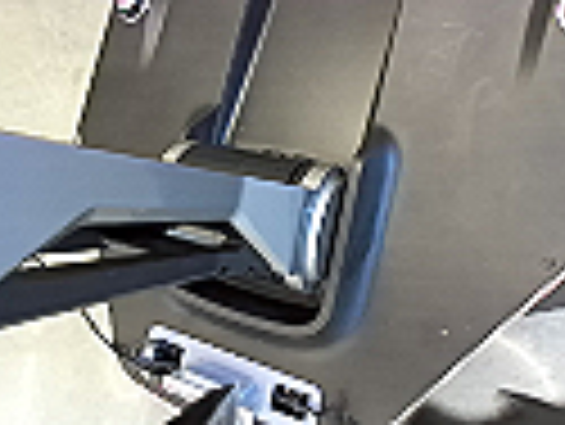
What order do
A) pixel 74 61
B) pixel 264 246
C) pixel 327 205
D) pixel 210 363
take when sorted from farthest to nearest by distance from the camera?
pixel 74 61 > pixel 210 363 > pixel 327 205 > pixel 264 246

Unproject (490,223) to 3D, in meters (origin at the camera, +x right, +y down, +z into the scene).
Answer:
(0.189, 0.010, 0.358)

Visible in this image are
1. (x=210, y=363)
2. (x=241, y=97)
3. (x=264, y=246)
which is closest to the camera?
(x=264, y=246)

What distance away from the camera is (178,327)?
19.36 inches

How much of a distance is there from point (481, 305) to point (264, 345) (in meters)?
0.219

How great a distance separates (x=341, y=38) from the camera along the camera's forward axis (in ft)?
1.602

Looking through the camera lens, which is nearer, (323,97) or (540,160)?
(540,160)

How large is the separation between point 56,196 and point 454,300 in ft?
1.059

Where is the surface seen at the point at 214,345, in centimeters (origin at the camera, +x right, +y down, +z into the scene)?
(-7.5, 15.0, 46.6)

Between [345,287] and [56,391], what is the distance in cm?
94.3

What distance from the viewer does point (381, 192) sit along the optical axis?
0.388 metres

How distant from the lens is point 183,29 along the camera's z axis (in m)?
0.538

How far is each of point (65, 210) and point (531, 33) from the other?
0.410 metres

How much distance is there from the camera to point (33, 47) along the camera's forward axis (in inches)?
41.73

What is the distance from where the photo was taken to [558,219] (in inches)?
13.31

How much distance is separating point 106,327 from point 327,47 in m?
0.621

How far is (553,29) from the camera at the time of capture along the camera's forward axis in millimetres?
357

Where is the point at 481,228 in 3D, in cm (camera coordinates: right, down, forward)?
(18.1, 1.4, 36.0)

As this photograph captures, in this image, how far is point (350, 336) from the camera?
0.389 metres

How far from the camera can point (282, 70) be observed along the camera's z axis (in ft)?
1.680

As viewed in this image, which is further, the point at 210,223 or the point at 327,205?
the point at 327,205

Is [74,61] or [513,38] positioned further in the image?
[74,61]

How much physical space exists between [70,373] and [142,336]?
0.624m
